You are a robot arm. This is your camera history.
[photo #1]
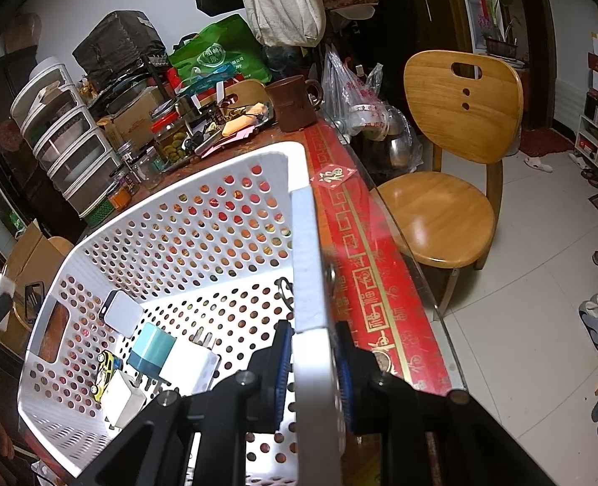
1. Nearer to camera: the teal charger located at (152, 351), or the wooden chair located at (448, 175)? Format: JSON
{"estimate": "teal charger"}
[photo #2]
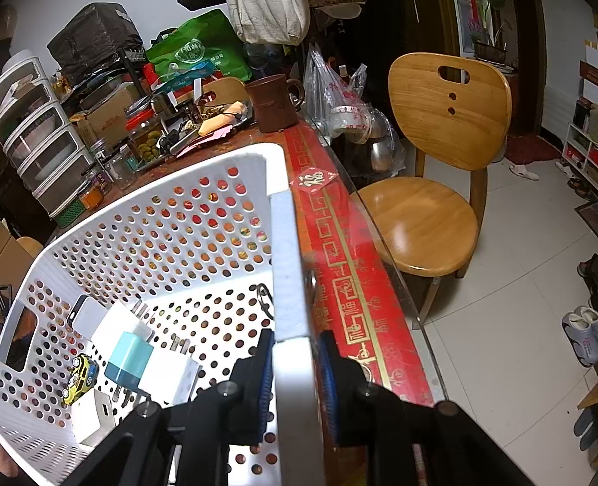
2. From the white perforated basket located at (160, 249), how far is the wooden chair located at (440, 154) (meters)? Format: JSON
{"estimate_m": 0.840}
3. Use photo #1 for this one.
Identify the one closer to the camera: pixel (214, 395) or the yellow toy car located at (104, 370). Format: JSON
{"estimate": "pixel (214, 395)"}
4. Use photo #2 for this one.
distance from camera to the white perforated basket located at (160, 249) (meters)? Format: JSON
{"estimate_m": 0.219}
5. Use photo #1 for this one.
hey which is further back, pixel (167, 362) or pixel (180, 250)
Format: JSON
{"estimate": "pixel (180, 250)"}
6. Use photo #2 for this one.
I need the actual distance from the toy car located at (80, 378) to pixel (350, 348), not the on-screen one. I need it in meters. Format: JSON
{"estimate_m": 0.281}
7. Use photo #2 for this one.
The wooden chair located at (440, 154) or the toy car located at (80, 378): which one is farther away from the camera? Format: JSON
{"estimate": "wooden chair"}
